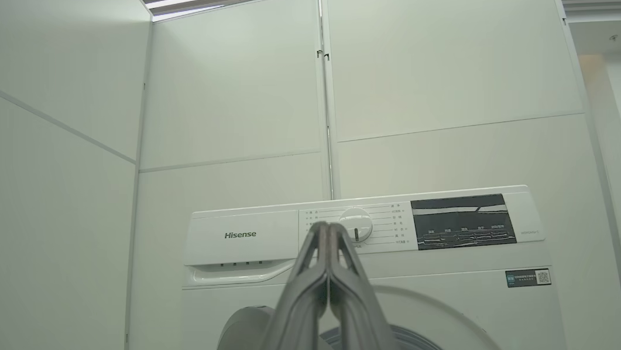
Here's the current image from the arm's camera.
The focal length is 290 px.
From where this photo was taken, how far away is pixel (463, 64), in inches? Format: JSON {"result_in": 37}
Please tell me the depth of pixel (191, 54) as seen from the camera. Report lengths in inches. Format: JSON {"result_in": 47}
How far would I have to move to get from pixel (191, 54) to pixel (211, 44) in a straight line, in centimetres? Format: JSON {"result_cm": 9}
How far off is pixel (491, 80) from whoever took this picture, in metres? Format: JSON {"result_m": 0.92}
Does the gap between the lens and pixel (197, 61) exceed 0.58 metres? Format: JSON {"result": true}
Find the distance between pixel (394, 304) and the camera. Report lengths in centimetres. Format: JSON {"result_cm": 39}
